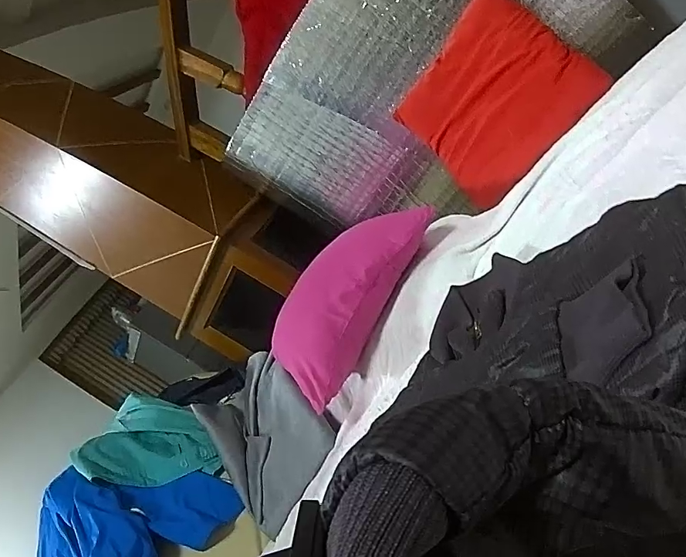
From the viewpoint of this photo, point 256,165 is 123.9 centimetres away.
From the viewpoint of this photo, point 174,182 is 122.0 centimetres away.
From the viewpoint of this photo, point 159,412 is 102.2 centimetres away.
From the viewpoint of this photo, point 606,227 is 37.6 centimetres away.
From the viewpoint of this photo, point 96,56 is 261.3 centimetres away.
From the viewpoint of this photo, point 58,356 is 387.0 centimetres away.
